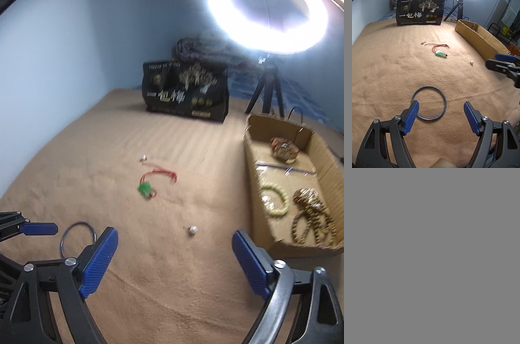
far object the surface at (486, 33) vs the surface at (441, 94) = the surface at (486, 33)
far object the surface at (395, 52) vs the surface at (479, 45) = the surface at (479, 45)
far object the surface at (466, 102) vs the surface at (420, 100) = the surface at (420, 100)
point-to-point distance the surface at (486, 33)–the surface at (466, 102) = 435 mm
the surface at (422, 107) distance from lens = 148 mm
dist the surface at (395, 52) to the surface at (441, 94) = 178 mm
